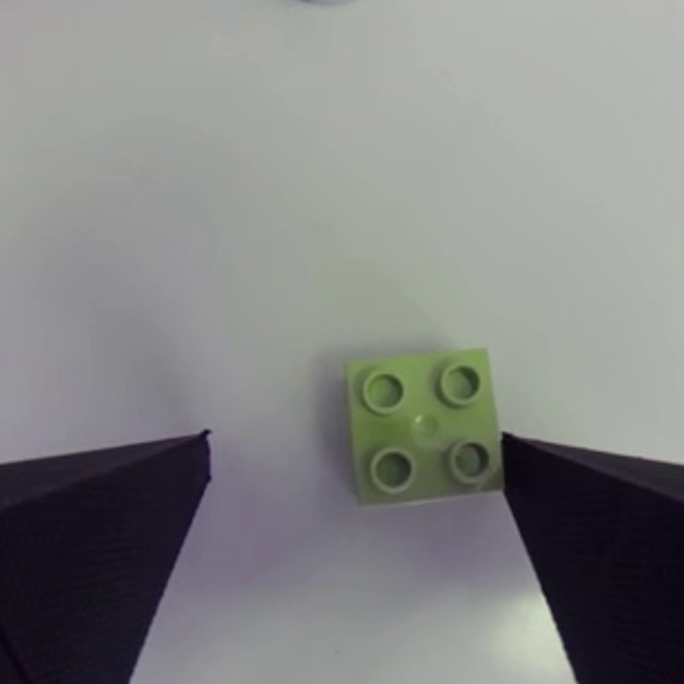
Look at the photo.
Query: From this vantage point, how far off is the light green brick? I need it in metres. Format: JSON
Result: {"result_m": 0.106}
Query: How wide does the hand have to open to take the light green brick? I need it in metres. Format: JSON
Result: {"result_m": 0.032}
